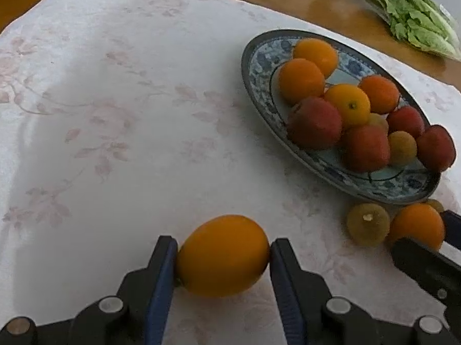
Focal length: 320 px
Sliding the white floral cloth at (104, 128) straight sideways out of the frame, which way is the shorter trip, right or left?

left

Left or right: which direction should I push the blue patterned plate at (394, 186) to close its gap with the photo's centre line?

left

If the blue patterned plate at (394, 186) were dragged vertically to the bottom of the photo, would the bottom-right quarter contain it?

yes

